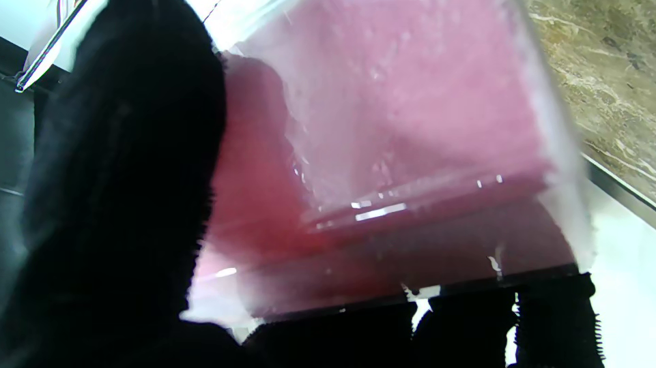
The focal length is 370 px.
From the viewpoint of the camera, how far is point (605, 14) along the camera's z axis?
21.2cm

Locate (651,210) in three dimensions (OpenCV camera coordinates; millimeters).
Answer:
(369, 30, 411)

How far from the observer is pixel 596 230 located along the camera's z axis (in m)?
0.46

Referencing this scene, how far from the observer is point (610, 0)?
0.658 feet

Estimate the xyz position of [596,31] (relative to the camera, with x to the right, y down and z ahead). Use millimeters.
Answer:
(168, -95, 230)

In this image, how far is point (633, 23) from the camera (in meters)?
0.20

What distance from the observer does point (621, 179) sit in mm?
392

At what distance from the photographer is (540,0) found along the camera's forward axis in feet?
0.84

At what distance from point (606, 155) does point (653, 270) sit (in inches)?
6.22

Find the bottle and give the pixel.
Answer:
[401, 137]

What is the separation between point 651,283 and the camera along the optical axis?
1.324 ft

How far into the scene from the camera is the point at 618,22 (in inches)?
8.20
